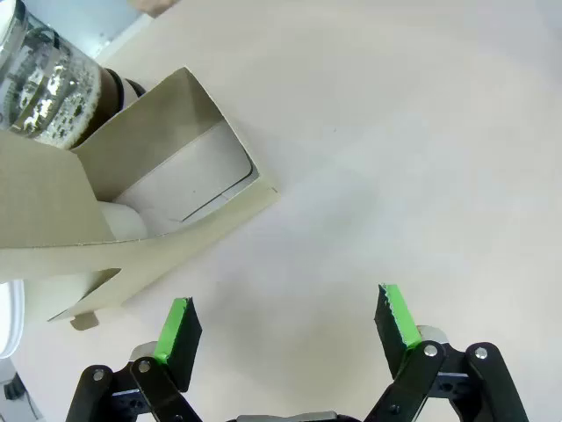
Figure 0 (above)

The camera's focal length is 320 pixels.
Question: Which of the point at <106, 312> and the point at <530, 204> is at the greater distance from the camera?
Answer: the point at <106, 312>

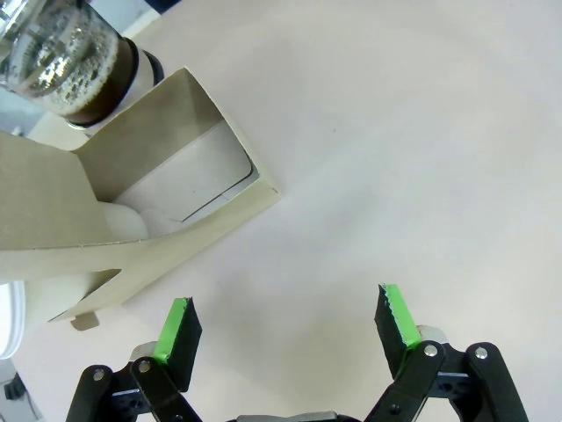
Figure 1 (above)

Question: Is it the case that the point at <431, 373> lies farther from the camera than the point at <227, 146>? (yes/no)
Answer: no

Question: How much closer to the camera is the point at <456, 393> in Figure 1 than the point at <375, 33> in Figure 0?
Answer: 16.1 centimetres

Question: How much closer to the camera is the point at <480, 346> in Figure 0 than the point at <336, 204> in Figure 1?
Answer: 15.5 centimetres

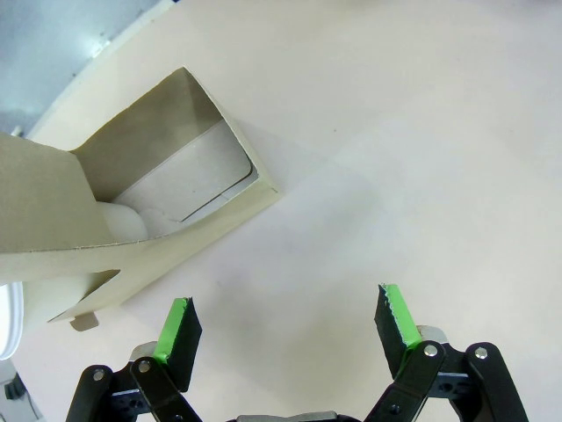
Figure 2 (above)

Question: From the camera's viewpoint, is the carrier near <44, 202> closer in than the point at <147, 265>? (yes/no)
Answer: yes

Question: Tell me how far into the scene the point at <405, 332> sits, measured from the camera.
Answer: around 10.1 centimetres

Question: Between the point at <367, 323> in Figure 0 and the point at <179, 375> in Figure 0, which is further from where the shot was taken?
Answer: the point at <367, 323> in Figure 0

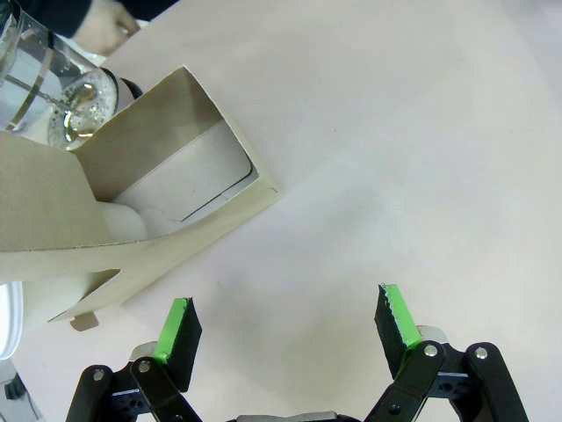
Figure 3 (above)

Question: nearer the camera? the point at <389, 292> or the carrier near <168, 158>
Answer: the point at <389, 292>

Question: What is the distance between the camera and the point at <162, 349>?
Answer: around 10.0 centimetres

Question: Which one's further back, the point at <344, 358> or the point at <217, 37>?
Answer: the point at <217, 37>

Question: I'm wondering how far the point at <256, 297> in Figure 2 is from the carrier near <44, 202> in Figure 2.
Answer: around 16.9 centimetres

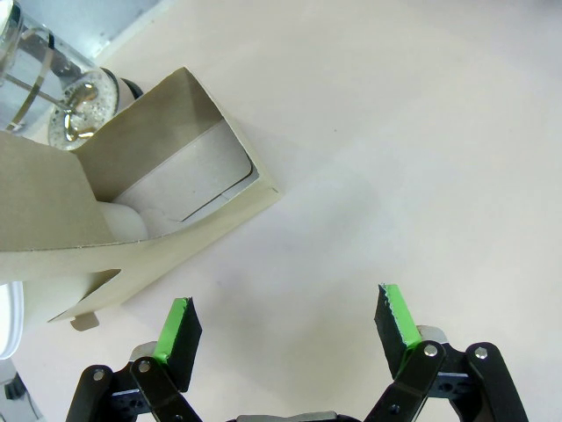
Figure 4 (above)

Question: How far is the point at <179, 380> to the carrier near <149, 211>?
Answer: around 18.9 centimetres

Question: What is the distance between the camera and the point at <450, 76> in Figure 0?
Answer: around 23.2 centimetres

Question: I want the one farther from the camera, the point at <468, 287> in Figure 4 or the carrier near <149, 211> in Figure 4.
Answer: the carrier near <149, 211> in Figure 4

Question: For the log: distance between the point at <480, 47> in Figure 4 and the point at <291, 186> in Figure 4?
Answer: around 22.4 centimetres

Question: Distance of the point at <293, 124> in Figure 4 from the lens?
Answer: around 24.9 centimetres

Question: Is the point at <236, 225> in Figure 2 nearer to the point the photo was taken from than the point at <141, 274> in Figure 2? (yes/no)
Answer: no

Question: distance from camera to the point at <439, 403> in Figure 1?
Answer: around 21.3 centimetres

